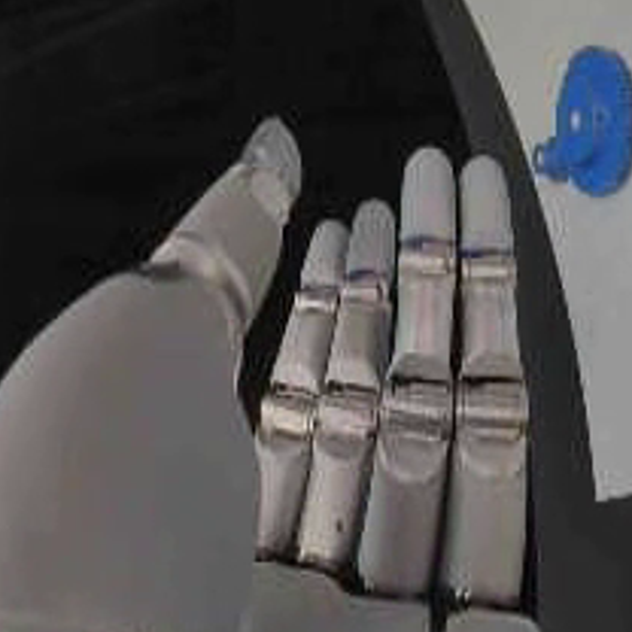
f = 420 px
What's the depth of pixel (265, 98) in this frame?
About 856 mm.
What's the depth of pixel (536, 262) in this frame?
About 297 mm.
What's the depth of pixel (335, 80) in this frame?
About 859 mm.
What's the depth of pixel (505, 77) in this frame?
About 293 mm.
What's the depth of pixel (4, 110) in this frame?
About 933 mm.
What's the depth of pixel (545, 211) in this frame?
About 266 mm.
